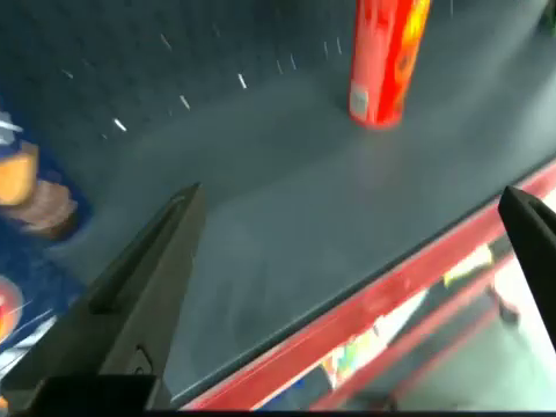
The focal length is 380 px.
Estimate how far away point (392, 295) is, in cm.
34.7
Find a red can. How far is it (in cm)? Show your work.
Location: (386, 58)
Edges: (352, 60), (414, 65)
Apparent span = sqrt((414 - 352)^2 + (65 - 60)^2) = 62 px
Real span: about 6.4 cm
Depth = focal length * real span / apparent span = 380 * 6.4 / 62 = 39.2 cm
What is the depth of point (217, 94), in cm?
46.3
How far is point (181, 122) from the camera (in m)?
0.442
